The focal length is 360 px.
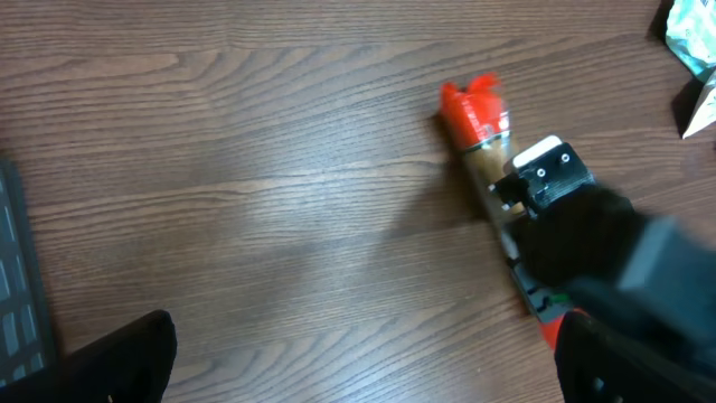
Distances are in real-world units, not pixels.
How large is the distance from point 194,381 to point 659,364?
1.204 ft

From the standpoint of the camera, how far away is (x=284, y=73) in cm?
35.4

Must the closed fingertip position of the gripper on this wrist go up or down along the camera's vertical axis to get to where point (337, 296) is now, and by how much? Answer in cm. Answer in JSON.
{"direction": "down", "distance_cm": 6.0}

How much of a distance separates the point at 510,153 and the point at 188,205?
31.0 centimetres

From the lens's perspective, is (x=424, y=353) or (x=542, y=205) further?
(x=424, y=353)

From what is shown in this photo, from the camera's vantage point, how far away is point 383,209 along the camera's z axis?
0.378m

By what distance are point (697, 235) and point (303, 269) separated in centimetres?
52.7

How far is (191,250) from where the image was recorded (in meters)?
0.334

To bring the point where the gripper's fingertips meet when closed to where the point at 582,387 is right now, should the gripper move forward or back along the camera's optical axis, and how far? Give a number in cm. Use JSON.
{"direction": "back", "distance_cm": 1.7}

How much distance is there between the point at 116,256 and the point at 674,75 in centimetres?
68.3

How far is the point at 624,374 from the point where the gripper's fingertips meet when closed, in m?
0.058

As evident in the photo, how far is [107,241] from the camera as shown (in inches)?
12.50

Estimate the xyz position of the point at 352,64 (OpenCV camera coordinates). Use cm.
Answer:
(-0.7, -14.1, 37.0)

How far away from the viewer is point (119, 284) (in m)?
0.320

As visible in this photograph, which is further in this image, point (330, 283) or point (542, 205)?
point (330, 283)

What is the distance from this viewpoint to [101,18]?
1.035 ft

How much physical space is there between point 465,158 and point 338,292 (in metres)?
0.187

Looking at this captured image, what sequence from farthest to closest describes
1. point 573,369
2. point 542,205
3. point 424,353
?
1. point 424,353
2. point 542,205
3. point 573,369

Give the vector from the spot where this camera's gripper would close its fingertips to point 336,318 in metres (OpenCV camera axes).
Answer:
(-0.023, 0.083, 0.271)

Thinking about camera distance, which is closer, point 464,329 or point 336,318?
point 336,318

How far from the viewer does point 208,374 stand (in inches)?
13.30

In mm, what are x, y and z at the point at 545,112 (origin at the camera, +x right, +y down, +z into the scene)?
(219, -106, 426)

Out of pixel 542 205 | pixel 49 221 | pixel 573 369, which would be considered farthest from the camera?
pixel 49 221

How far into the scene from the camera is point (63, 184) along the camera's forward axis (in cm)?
30.9

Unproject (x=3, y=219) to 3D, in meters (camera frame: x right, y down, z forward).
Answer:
(-0.260, 0.013, 0.263)

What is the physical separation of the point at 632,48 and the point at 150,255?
603 mm

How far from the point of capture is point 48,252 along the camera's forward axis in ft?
1.006
